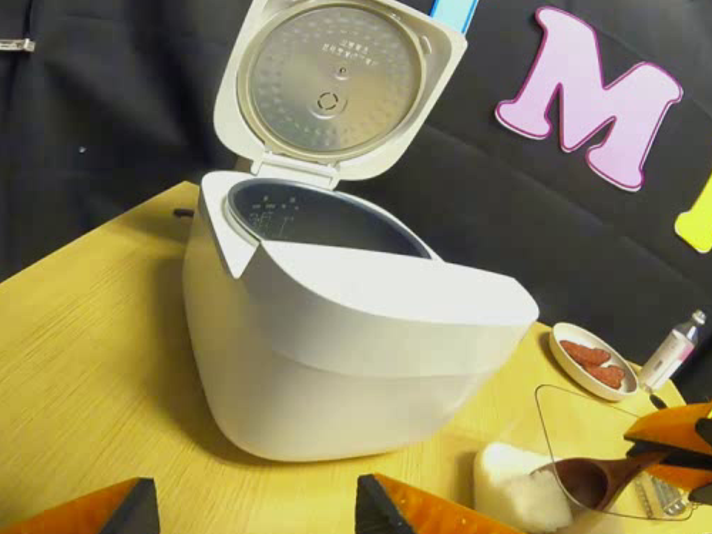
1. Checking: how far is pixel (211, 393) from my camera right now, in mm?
Approximately 315 mm.
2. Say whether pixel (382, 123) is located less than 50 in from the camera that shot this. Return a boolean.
True
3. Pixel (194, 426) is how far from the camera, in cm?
Approximately 32.9 cm.
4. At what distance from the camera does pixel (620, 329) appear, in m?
Approximately 0.945 m.
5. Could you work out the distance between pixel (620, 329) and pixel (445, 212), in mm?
Approximately 544 mm.
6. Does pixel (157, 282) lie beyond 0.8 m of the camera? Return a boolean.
False
